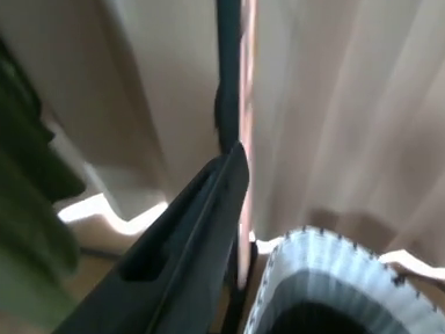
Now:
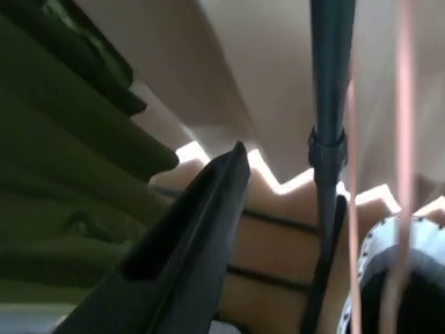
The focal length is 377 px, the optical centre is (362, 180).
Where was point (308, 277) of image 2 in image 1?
[218, 326]
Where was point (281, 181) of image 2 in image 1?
hidden
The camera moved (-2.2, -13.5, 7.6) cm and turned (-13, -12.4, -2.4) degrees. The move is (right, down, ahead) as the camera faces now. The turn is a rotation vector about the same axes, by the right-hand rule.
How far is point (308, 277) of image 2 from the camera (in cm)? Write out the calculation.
Match in image 1: (218, 326)
Lens distortion: small
Without the rotation = (218, 326) rotated by (13, 12.4, 2.4) degrees = (308, 225)
Disparity in y = 225 − 277 = -52 px
Pixels from centre = 225 − 180 = 45 px
Depth = (focal length × move down − pixels from centre × move ahead) / disparity = (377 × (-13.5) − 45 × 7.6) / (-52) = (-5089.5 − 342) / (-52) = -5431.5 / (-52) = 104.5 cm
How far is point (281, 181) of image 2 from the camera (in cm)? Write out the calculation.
Match in image 1: hidden, so can't triangulate
Depth ≈ 108.9 cm
